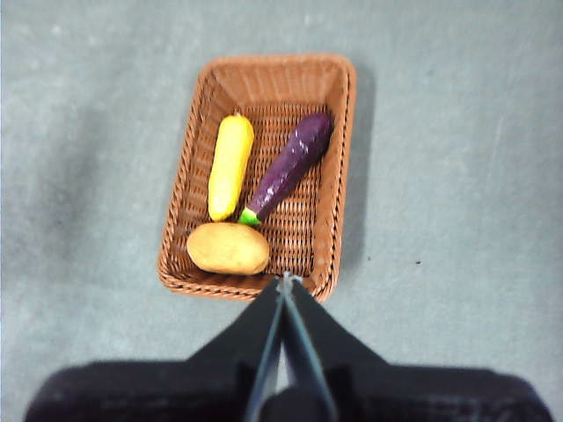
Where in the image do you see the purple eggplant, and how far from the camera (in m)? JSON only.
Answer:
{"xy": [291, 165], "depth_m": 0.448}

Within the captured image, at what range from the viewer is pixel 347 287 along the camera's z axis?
0.446 metres

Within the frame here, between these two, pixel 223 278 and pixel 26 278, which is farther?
pixel 26 278

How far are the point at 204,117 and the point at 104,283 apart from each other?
24.3 centimetres

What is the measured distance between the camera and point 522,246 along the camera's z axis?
428mm

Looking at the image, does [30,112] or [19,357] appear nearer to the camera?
[19,357]

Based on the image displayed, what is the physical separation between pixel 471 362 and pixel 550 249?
5.80 inches

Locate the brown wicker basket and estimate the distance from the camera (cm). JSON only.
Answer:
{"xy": [325, 211], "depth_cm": 42.7}

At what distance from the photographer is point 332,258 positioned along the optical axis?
0.396m

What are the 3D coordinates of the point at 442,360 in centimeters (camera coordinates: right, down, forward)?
(15.8, 15.5, 40.9)

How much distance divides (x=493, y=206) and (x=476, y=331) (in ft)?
0.456

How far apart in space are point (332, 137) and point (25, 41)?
557mm

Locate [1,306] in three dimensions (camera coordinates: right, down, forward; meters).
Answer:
(-0.373, 0.126, 0.515)

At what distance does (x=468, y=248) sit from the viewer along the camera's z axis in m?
0.437

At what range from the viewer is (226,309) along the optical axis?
18.16 inches

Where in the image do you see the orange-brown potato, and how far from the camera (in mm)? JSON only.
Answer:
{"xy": [227, 247], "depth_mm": 407}

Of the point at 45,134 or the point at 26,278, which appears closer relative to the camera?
the point at 26,278

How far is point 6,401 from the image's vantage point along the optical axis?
473mm

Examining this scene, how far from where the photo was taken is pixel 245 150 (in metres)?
0.471

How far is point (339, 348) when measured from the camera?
0.279 feet
